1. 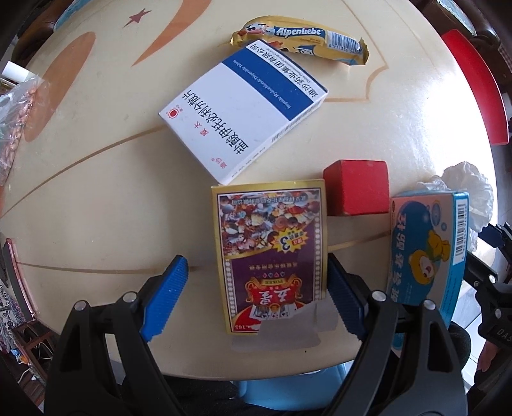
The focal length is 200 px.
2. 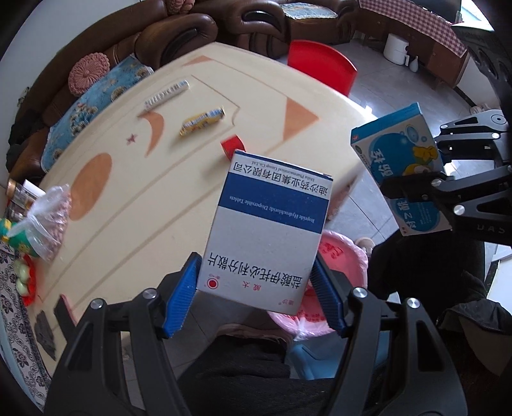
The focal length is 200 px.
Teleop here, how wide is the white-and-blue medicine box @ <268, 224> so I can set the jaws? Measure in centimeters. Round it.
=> 6cm
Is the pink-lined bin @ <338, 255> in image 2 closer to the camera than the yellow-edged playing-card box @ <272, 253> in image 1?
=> Nope
